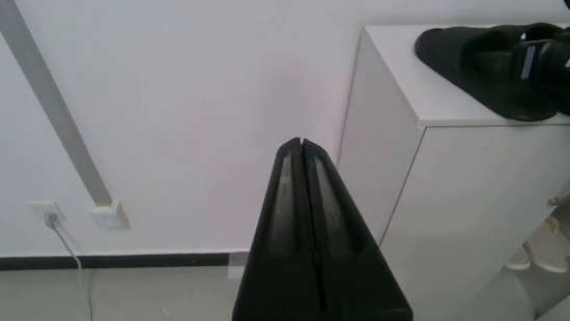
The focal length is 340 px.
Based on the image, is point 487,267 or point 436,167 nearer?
point 436,167

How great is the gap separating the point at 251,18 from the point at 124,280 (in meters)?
0.88

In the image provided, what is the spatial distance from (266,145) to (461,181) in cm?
41.3

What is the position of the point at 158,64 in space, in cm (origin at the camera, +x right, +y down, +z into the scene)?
(-22.9, -17.2, 60.3)

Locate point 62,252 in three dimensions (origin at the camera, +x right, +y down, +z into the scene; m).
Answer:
(-0.666, 0.275, 0.983)

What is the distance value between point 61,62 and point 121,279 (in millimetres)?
706

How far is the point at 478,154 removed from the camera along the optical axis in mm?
400

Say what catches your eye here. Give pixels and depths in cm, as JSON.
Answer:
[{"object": "cabinet", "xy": [462, 181], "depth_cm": 43.2}]

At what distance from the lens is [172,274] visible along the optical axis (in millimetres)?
1040

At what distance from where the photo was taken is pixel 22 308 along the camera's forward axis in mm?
960

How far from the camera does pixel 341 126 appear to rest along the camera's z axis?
2.375ft

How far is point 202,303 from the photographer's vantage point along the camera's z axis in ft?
3.25

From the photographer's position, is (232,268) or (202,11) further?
(232,268)

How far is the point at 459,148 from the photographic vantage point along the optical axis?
39.1 cm

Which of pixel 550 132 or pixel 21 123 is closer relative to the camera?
pixel 550 132

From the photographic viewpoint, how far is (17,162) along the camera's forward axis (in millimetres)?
736

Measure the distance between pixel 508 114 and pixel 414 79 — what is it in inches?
4.44

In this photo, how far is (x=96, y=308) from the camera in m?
0.97
